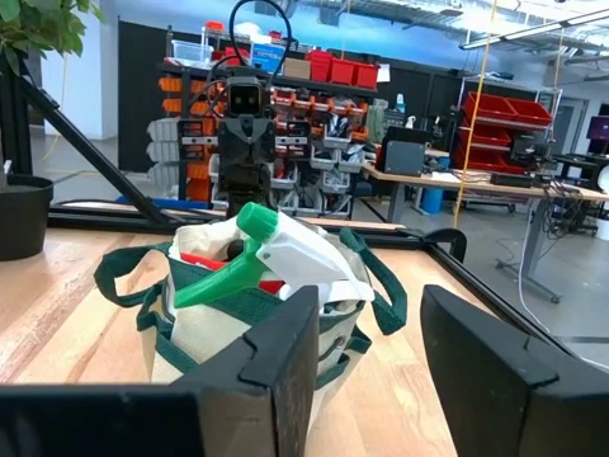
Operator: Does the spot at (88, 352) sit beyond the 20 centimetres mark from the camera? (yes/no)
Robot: Yes
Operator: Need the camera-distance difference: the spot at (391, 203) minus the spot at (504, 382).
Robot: Approx. 253.6 centimetres
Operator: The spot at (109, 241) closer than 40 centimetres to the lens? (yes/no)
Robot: No
